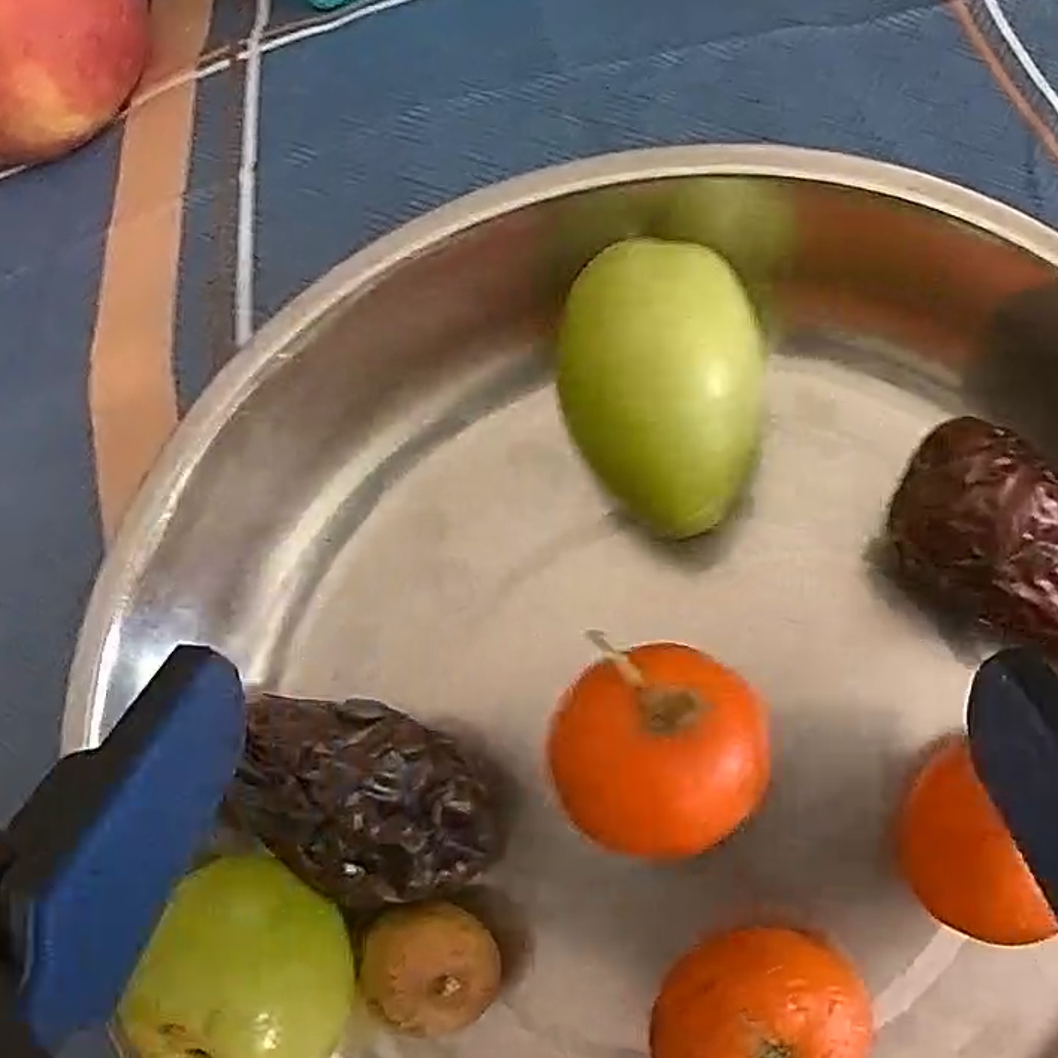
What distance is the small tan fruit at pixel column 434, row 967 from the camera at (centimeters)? That's 12.7 cm.
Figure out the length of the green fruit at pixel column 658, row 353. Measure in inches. Roughly 2.0 in.
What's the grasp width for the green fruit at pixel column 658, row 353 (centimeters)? 3.5 cm or so.
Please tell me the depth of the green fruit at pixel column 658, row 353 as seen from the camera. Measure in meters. I'd say 0.149 m.
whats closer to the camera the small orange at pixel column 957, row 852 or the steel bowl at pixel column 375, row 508 The small orange, it seems.
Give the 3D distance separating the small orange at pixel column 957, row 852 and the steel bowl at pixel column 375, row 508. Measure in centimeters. 12.4 cm or so.
